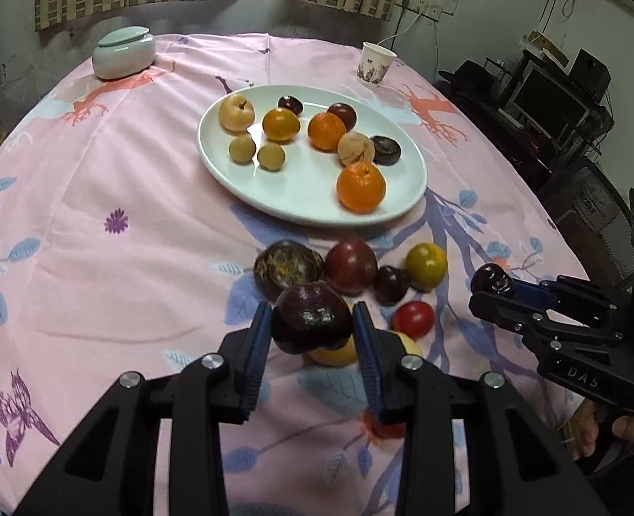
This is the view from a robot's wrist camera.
Checking: how far is the dark purple fruit at (312, 318) from my camera right now? No need to be exact. Answer in a sentence.
Answer: The camera is 0.11 m from the dark purple fruit at (312, 318).
Which of these two is further from the camera: point (94, 247), the paper cup at (376, 64)? Answer in a sentence.
Answer: The paper cup at (376, 64), it's more distant.
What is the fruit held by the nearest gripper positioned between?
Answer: Between its two black fingers
How far away from the viewer does point (248, 248) sit? No need to be exact. Tell me briefly.
Answer: Somewhere near 0.22 m.
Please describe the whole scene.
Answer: A table covered with a pink cloth printed with leaves, branches and animals holds a pale plate of small round fruits, with more fruits lying on the cloth in front of it. A black gripper in the foreground is around a dark purple fruit, and a second black gripper reaches in from the right with a small dark item. A paper cup and a lidded jar stand toward the back, and a monitor and a speaker are visible in the background on the right.
